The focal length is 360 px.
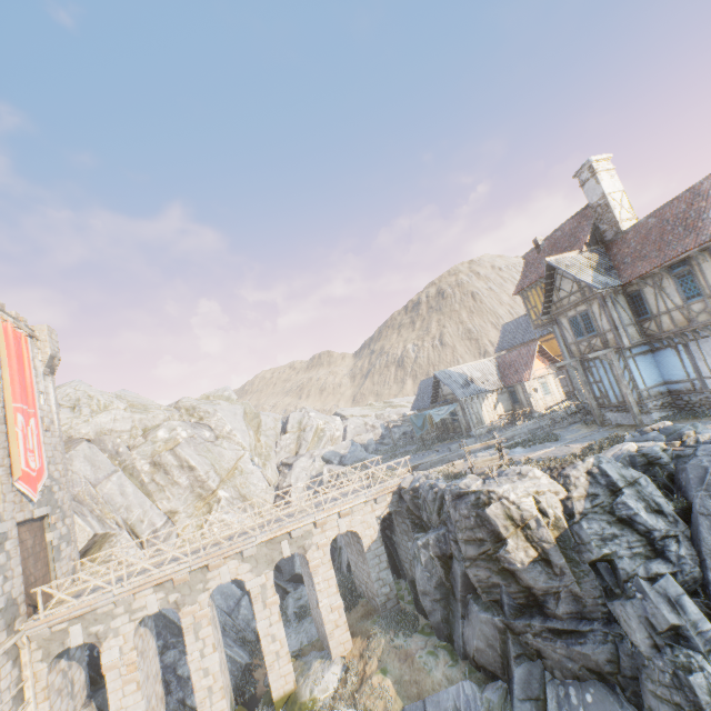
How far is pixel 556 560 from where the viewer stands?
12.2 m

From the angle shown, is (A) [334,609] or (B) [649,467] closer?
(B) [649,467]

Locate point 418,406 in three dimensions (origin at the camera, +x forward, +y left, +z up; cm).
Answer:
(3931, -694, -559)

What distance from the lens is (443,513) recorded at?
53.8 ft

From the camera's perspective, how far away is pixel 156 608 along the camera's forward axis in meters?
15.6

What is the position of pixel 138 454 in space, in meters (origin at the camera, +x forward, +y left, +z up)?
(30.88, 18.86, -8.64)

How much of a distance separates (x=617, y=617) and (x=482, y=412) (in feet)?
71.8

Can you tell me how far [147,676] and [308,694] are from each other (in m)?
7.26

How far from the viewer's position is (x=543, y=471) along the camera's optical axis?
1427 cm

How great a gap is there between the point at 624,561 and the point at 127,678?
19502 mm

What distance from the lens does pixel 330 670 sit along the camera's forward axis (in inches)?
658

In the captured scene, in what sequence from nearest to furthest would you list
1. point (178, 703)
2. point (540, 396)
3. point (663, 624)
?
point (663, 624) < point (178, 703) < point (540, 396)

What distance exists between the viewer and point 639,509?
1165 cm

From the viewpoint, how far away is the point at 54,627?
14.5 metres

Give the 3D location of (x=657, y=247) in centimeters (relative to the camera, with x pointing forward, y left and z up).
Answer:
(1664, -1412, 507)

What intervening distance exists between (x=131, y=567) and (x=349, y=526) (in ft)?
38.1

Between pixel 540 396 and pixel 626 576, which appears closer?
pixel 626 576

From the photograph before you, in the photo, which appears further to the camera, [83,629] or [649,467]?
[83,629]

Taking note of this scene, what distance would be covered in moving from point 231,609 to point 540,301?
30730 mm

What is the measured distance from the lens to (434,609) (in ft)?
54.4

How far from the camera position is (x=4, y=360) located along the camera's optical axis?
16516 millimetres

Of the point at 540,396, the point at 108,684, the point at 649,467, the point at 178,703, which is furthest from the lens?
the point at 540,396

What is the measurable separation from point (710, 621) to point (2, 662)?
2304 cm
